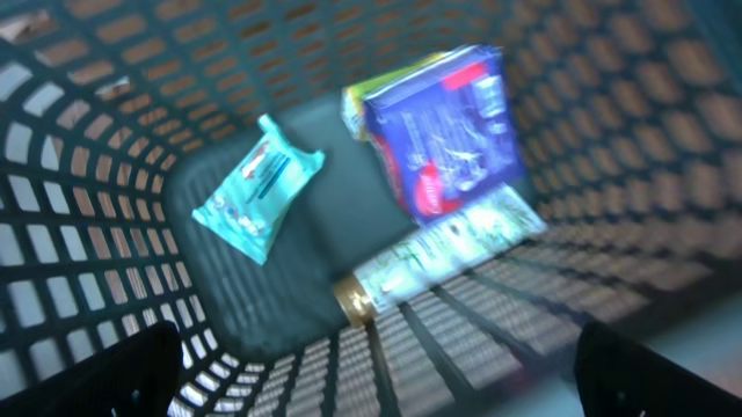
### When packing items in order from the camera's right side to its left side, would the gripper be packed before the pale teal packet at [244, 210]?
yes

### If the purple packet at [442, 129] is going to bump into the pale teal packet at [244, 210] by moving sideways, it has to move which way in the picture, left or right?
left

### If the purple packet at [442, 129] switched sides relative to the gripper, would it end up on the camera's left?
yes

### Would a line sliding down from the top of the photo reach the purple packet at [442, 129] before the pale teal packet at [244, 210]?
yes

